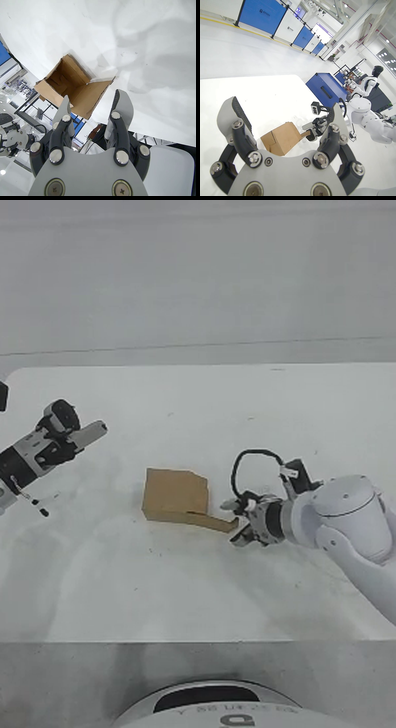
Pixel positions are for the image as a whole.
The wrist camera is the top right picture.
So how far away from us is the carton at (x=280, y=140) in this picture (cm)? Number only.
26.5
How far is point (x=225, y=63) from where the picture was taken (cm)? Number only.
120.1
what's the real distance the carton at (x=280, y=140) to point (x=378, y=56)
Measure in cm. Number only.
734.1
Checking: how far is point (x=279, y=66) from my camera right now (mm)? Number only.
2285
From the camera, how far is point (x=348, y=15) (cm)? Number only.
490.4
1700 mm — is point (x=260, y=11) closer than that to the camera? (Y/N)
N.
